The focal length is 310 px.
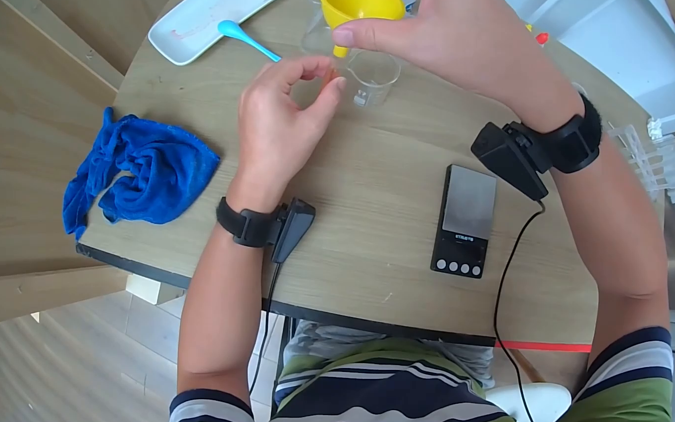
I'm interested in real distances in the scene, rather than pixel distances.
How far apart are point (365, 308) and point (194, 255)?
0.226 metres

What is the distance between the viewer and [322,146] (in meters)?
0.380

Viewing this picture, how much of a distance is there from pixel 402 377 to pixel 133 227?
407 mm

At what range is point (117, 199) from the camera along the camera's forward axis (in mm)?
315

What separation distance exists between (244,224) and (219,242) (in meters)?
0.037

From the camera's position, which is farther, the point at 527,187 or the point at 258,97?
the point at 258,97

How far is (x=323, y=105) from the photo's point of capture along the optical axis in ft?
0.878

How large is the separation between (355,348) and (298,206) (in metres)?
0.255

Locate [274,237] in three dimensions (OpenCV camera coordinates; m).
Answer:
(-0.065, 0.027, 0.310)

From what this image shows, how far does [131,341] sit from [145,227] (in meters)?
1.054

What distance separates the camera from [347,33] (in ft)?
0.569

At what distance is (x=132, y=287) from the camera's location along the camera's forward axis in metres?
0.829

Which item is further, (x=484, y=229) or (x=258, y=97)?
(x=484, y=229)

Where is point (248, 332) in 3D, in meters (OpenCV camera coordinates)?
(-0.103, 0.134, 0.316)

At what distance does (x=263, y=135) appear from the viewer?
0.254 meters

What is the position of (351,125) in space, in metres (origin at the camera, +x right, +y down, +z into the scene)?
(0.016, -0.110, 0.384)

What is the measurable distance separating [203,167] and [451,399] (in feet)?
1.341

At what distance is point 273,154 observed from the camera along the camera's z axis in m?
0.262

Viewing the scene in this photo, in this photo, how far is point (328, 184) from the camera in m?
0.377

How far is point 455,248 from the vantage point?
0.358m
